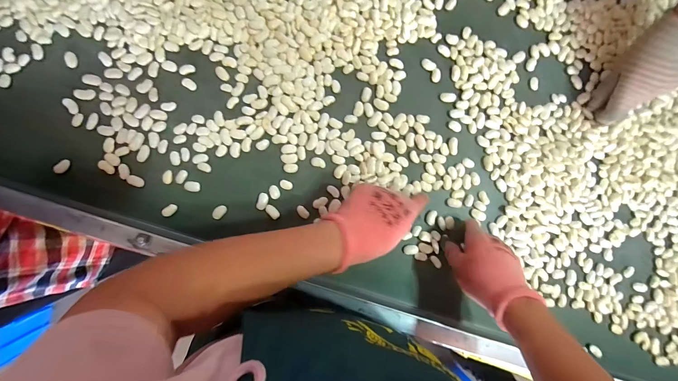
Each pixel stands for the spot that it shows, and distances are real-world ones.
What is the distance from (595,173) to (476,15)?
30.7 centimetres

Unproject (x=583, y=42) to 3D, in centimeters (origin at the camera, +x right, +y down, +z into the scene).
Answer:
(38.3, -23.1, 49.6)

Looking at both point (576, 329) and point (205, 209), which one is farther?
point (576, 329)

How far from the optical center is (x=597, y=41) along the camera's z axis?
1.617 ft

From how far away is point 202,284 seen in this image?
0.287m

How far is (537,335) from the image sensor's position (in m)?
0.333

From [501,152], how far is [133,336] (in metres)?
0.493

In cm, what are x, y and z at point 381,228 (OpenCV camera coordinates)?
(4.9, 4.3, 36.4)

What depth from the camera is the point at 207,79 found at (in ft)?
1.496

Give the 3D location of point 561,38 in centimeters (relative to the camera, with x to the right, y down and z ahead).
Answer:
(34.6, -23.6, 49.2)

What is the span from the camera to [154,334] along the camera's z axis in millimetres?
239

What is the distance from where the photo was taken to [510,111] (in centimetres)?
48.1

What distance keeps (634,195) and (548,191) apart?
14.4cm

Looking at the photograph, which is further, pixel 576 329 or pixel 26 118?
pixel 576 329

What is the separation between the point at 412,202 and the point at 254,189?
220mm

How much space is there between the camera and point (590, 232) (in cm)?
48.9

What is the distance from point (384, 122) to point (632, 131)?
1.288ft

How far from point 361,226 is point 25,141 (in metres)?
0.460

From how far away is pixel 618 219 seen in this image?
496mm

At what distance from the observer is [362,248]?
1.169 ft
